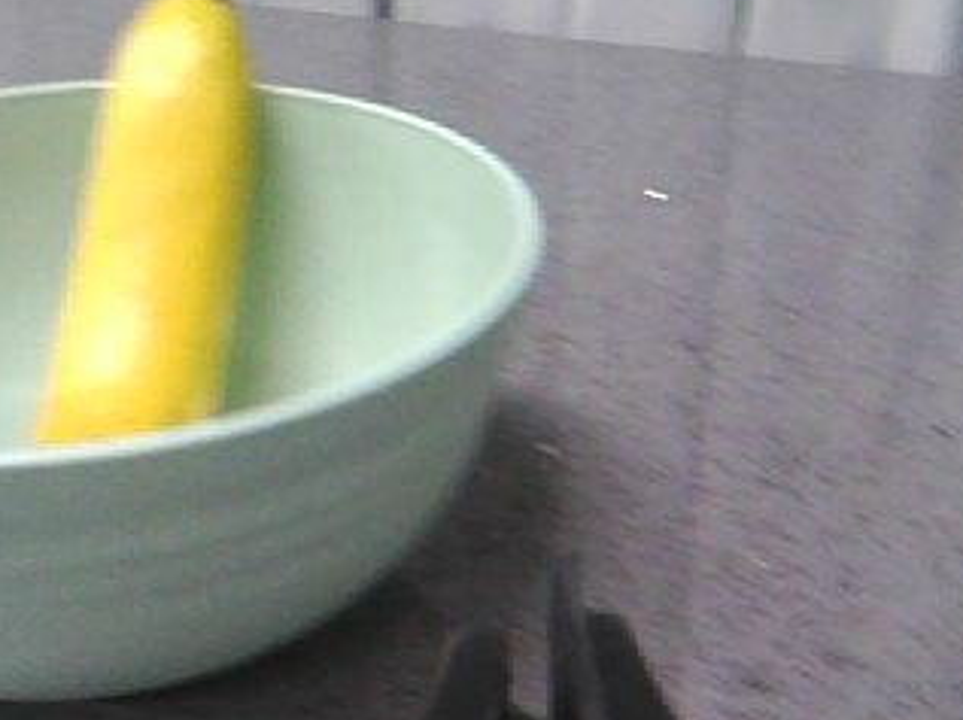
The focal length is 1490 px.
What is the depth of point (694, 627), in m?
0.363
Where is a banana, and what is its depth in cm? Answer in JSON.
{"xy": [141, 350], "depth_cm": 35.2}
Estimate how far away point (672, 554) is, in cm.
38.9
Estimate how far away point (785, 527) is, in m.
0.401
